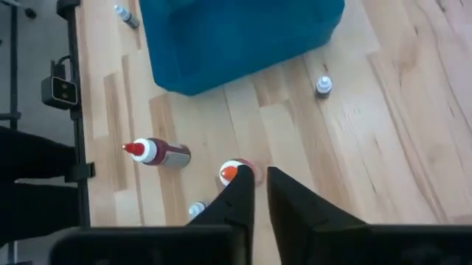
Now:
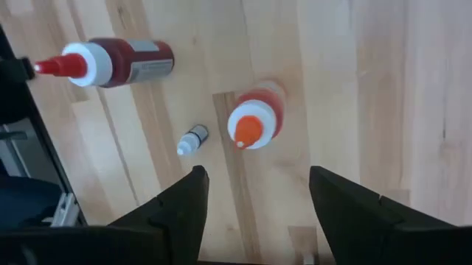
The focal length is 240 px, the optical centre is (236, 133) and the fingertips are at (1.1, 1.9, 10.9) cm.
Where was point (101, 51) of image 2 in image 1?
[152, 143]
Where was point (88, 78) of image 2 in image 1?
[142, 156]
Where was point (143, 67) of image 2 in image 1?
[172, 155]
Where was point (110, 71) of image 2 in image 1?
[155, 154]
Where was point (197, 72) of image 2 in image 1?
[205, 163]
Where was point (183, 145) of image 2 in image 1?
[193, 208]
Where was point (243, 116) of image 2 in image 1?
[227, 166]
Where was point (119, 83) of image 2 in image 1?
[157, 162]
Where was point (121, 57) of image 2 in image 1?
[161, 147]
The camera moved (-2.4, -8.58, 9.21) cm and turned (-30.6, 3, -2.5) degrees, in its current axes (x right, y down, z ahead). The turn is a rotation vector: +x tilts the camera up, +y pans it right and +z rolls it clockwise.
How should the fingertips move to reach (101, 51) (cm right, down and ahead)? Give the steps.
Same point in image 1: (152, 143)
Lens distortion: small
With the camera's turn undone = (152, 143) rotated by (30.6, -3, 2.5) degrees = (127, -2)
Disparity in y = -2 - 51 = -53 px
Pixels from centre = -2 - 133 = -135 px
Depth = (focal length * move down - pixels from centre * move ahead) / disparity = (240 * (-8.58) - (-135) * 9.21) / (-53) = (-2059.2 - (-1243.35)) / (-53) = -815.85 / (-53) = 15.4 cm
Right of the camera = (x - centre x) * depth / focal length = (101 - 236) * 15.4 / 240 = -8.7 cm
Down from the camera = (y - centre y) * depth / focal length = (51 - 133) * 15.4 / 240 = -5.3 cm
From the fingertips = (right, down, depth) - fingertips = (-8.7, -5.3, 15.4) - (1.1, 1.9, 10.9) = (-9.8, -7.2, 4.5) cm
If I closed now, would that point be between the fingertips? no
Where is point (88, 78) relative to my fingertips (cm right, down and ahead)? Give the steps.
Same point in image 1: (142, 156)
Lens distortion: small
With the camera's turn undone = (142, 156) rotated by (30.6, -3, 2.5) degrees = (118, 14)
Disparity in y = 14 - 78 = -64 px
Pixels from centre = 14 - 133 = -119 px
Depth = (focal length * move down - pixels from centre * move ahead) / disparity = (240 * (-8.58) - (-119) * 9.21) / (-64) = (-2059.2 - (-1095.99)) / (-64) = -963.21 / (-64) = 15.1 cm
Right of the camera: about -9.5 cm
Down from the camera: about -3.5 cm
From the fingertips = (right, down, depth) - fingertips = (-9.5, -3.5, 15.1) - (1.1, 1.9, 10.9) = (-10.6, -5.4, 4.2) cm
If I closed now, would that point be between the fingertips? no
